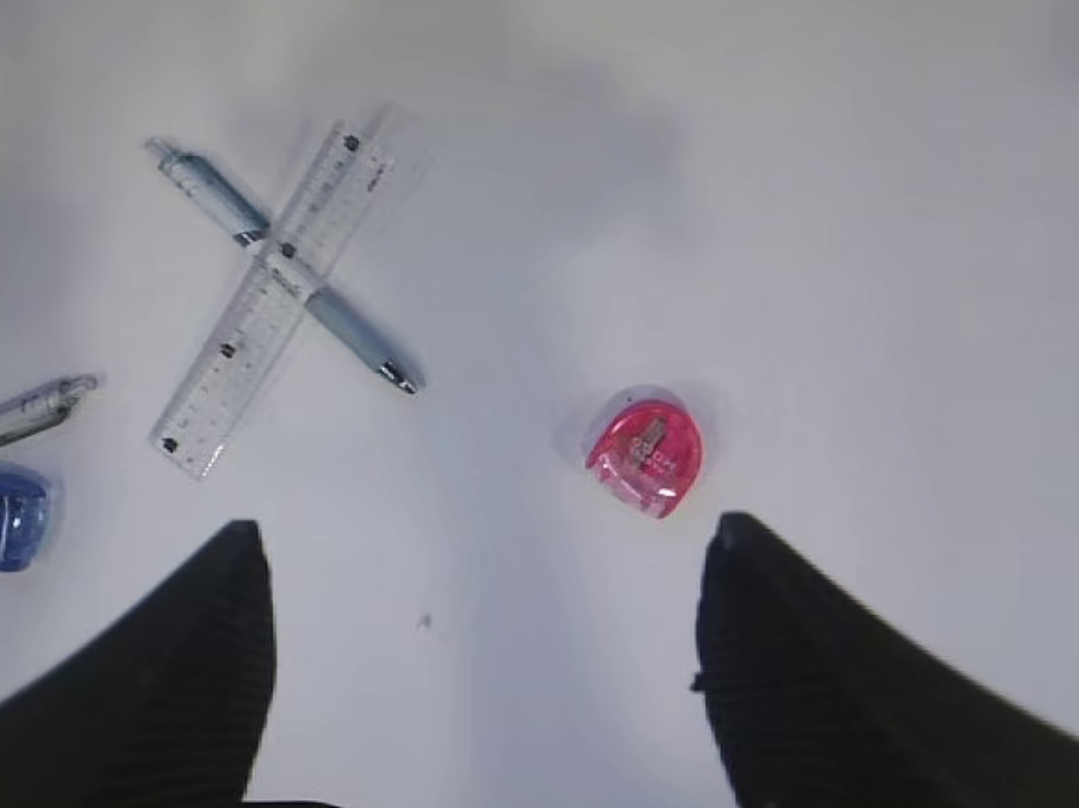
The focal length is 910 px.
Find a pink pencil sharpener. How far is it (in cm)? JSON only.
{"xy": [645, 452], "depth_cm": 33.7}
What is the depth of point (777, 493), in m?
0.34
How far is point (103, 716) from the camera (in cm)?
7.5
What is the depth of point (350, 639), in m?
0.38
